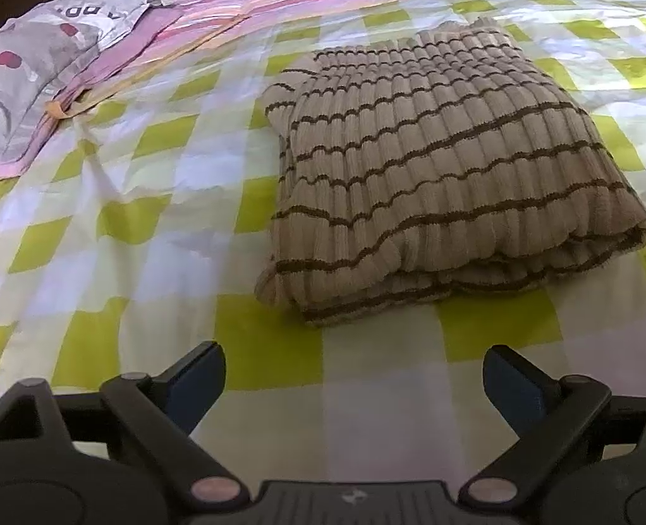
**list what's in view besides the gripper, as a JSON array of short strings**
["folded striped knit fabric", "checked bed sheet", "grey and pink printed fabric"]

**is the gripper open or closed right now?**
open

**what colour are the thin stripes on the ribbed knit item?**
dark brown

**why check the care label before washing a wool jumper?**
hot water could shrink it

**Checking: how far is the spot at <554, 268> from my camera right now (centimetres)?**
roughly 20.3 cm

